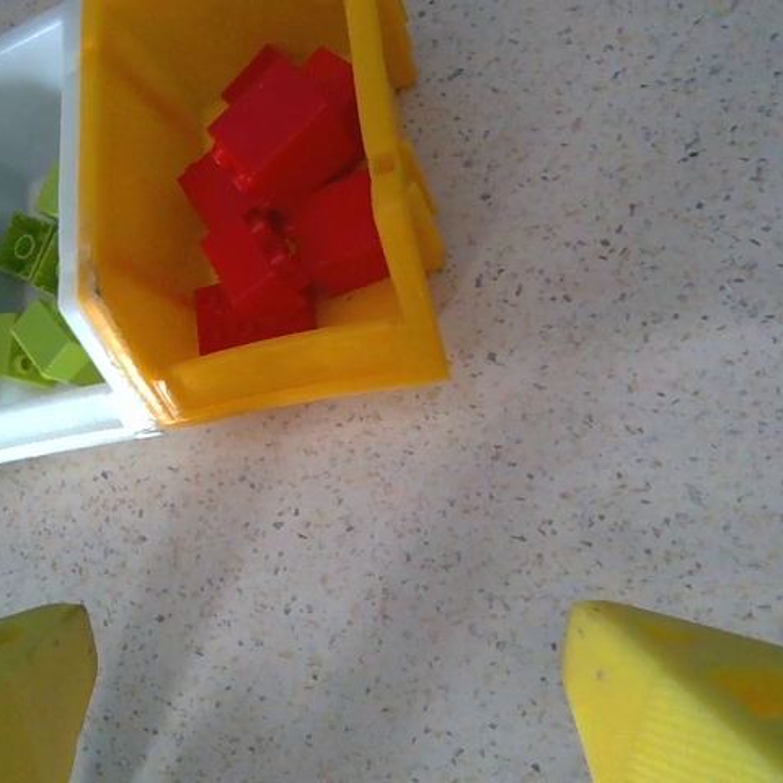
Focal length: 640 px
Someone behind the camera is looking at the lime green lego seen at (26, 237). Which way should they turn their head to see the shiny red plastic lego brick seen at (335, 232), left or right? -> right
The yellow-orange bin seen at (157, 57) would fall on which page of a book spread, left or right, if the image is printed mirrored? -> right
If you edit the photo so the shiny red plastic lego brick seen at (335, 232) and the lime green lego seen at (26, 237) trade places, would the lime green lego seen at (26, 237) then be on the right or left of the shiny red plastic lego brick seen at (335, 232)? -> right
